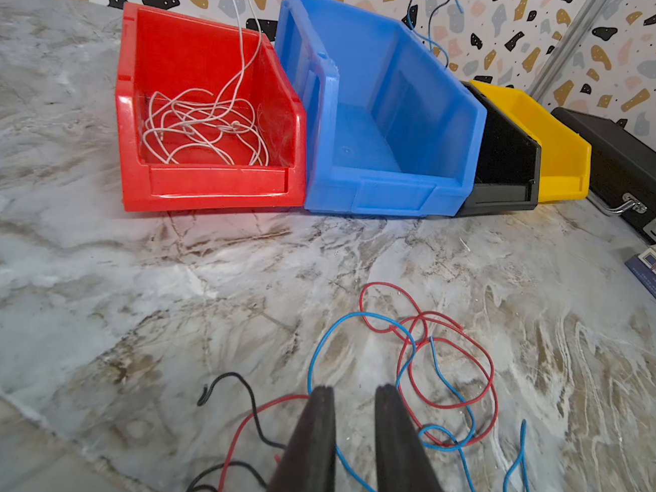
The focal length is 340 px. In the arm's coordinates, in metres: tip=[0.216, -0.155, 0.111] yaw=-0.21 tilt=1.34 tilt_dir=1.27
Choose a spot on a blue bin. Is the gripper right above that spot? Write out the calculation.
Blue bin: at (396, 121)
Where the gripper would land: (278, 491)
Error right in the picture ≈ 0.080 m
Error up in the picture ≈ 0.335 m
Picture right, in the arm's axes = (cos(yaw), sin(yaw)) = (cos(-0.21), sin(-0.21)) = (0.978, -0.208)
Picture up, in the arm's axes = (-sin(yaw), cos(yaw)) = (0.208, 0.978)
Move = error right · picture right + error up · picture up = 0.080 · (0.978, -0.208) + 0.335 · (0.208, 0.978) = (0.148, 0.311) m
New position = tip + move = (0.216, -0.155) + (0.148, 0.311) = (0.364, 0.156) m
Length of the move = √(0.148² + 0.311²) = 0.344 m
Lined up (within 0.02 m)? 0.344 ≥ 0.02, so no
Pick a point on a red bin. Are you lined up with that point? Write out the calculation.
Red bin: at (178, 52)
Where the gripper would land: (278, 491)
Error right in the picture ≈ -0.152 m
Error up in the picture ≈ 0.285 m
Picture right, in the arm's axes = (cos(yaw), sin(yaw)) = (cos(-0.21), sin(-0.21)) = (0.978, -0.208)
Picture up, in the arm's axes = (-sin(yaw), cos(yaw)) = (0.208, 0.978)
Move = error right · picture right + error up · picture up = -0.152 · (0.978, -0.208) + 0.285 · (0.208, 0.978) = (-0.089, 0.310) m
New position = tip + move = (0.216, -0.155) + (-0.089, 0.310) = (0.127, 0.155) m
Length of the move = √((-0.089)² + 0.310²) = 0.323 m
Lined up (within 0.02 m)? 0.323 ≥ 0.02, so no
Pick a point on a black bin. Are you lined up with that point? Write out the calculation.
Black bin: at (510, 153)
Where the gripper would land: (278, 491)
Error right in the picture ≈ 0.215 m
Error up in the picture ≈ 0.307 m
Picture right, in the arm's axes = (cos(yaw), sin(yaw)) = (cos(-0.21), sin(-0.21)) = (0.978, -0.208)
Picture up, in the arm's axes = (-sin(yaw), cos(yaw)) = (0.208, 0.978)
Move = error right · picture right + error up · picture up = 0.215 · (0.978, -0.208) + 0.307 · (0.208, 0.978) = (0.274, 0.256) m
New position = tip + move = (0.216, -0.155) + (0.274, 0.256) = (0.490, 0.101) m
Length of the move = √(0.274² + 0.256²) = 0.375 m
Lined up (within 0.02 m)? 0.375 ≥ 0.02, so no
